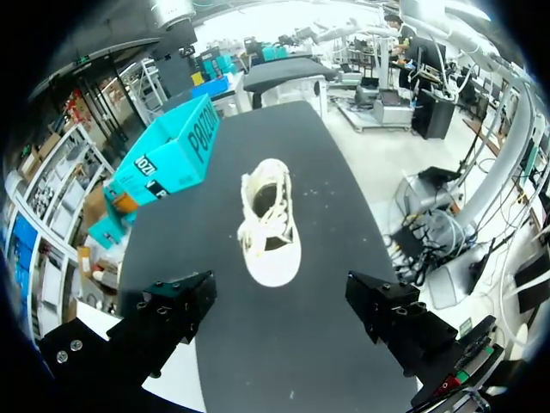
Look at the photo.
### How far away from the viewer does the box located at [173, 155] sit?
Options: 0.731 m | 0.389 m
0.389 m

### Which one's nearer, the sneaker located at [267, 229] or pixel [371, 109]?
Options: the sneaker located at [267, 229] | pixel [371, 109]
the sneaker located at [267, 229]

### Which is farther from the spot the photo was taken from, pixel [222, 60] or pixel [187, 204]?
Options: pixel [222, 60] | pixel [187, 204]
pixel [222, 60]

